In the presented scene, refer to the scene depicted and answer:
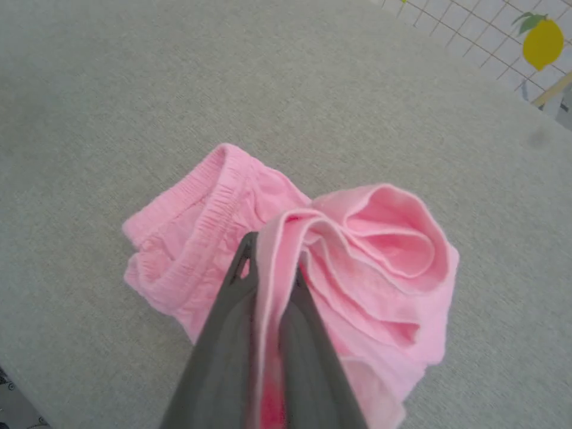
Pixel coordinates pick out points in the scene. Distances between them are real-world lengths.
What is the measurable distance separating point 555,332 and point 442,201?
11.3cm

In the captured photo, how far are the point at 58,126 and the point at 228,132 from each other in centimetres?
13.2

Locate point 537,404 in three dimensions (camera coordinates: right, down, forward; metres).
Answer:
(0.158, 0.120, 0.194)

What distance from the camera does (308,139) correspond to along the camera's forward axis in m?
0.234

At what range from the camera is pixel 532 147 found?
0.279 meters

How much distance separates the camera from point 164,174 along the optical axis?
0.205 metres

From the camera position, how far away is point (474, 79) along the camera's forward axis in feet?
0.996

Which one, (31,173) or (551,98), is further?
(551,98)

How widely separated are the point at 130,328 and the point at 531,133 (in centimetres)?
37.1

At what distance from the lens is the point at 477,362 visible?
19.7 centimetres

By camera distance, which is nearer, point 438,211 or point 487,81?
point 438,211

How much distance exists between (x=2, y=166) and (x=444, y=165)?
34.1cm

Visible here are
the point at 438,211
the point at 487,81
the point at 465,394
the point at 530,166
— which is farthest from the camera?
the point at 487,81

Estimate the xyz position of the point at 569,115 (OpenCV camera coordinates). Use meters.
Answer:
(0.793, -0.276, 0.876)

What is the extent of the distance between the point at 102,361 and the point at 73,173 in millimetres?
131

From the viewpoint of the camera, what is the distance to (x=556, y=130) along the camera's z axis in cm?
29.8

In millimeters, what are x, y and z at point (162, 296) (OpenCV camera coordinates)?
(-67, 45, 154)

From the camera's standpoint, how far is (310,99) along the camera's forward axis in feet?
0.821

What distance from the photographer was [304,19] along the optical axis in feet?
0.952

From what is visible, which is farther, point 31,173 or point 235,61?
point 235,61

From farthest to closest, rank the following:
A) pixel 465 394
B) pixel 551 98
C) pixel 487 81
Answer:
pixel 551 98
pixel 487 81
pixel 465 394

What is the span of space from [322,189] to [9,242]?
223 mm

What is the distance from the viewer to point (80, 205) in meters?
0.190
